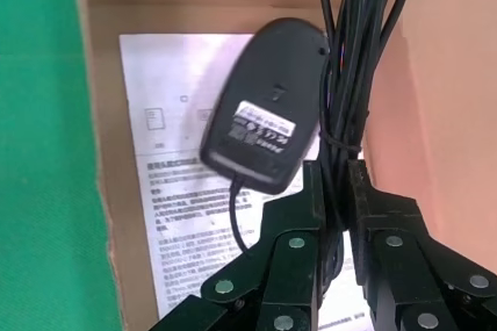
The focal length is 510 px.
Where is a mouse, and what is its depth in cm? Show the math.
Location: (265, 108)
Endpoints: (238, 183), (307, 22)
Size in the image = √((307 − 238)² + (183 − 22)²) = 175 px
Real size ≈ 10.5 cm
Depth = focal length × real size / size in the image = 510 × 10.5 / 175 = 30.6 cm
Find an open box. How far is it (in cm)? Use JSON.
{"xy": [99, 99], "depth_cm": 26.9}
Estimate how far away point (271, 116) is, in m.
0.293
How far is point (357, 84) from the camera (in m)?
0.140
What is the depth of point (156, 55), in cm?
28.3
